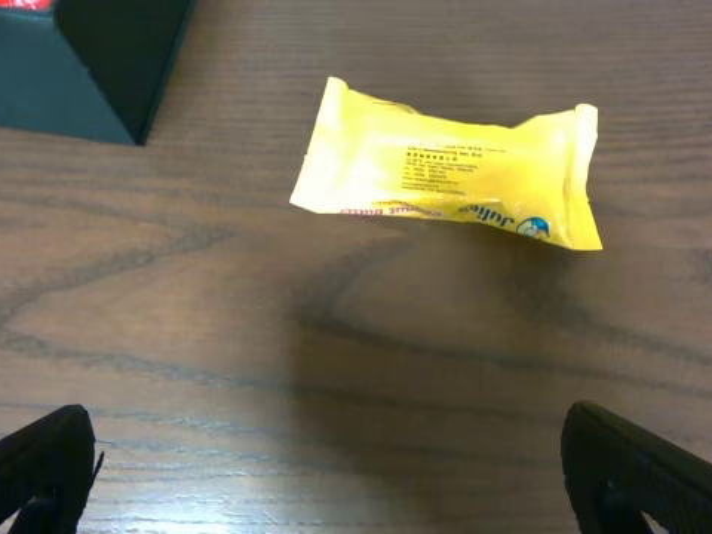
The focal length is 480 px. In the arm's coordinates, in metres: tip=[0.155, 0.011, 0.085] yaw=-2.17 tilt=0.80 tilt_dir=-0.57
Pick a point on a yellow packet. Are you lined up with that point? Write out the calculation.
Yellow packet: pixel (399, 163)
Spot straight below the gripper: (327, 446)
Gap right in the image ~ 0.030 m
Gap up in the image ~ 0.112 m
Image right, in the arm's axes = (cos(yaw), sin(yaw)) = (cos(-2.17), sin(-2.17)) = (-0.564, -0.826)
Image up, in the arm's axes = (-sin(yaw), cos(yaw)) = (0.826, -0.564)
Move = gap right * image right + gap up * image up = 0.030 * (-0.564, -0.826) + 0.112 * (0.826, -0.564) = (0.076, -0.088) m
Goal = tip + move = (0.155, 0.011) + (0.076, -0.088) = (0.231, -0.077) m
Distance to move = sqrt(0.076**2 + (-0.088)**2) = 0.116 m
Lined up (within 0.02 m)? 0.116 >= 0.02, so no
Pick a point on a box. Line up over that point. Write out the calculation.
Box: pixel (55, 68)
Spot straight below the gripper: (327, 446)
Gap right in the image ~ -0.107 m
Gap up in the image ~ 0.137 m
Image right, in the arm's axes = (cos(yaw), sin(yaw)) = (cos(-2.17), sin(-2.17)) = (-0.564, -0.826)
Image up, in the arm's axes = (-sin(yaw), cos(yaw)) = (0.826, -0.564)
Move = gap right * image right + gap up * image up = -0.107 * (-0.564, -0.826) + 0.137 * (0.826, -0.564) = (0.174, 0.011) m
Goal = tip + move = (0.155, 0.011) + (0.174, 0.011) = (0.329, 0.022) m
Distance to move = sqrt(0.174**2 + 0.011**2) = 0.174 m
Lined up before moving (within 0.02 m)? 0.174 >= 0.02, so no
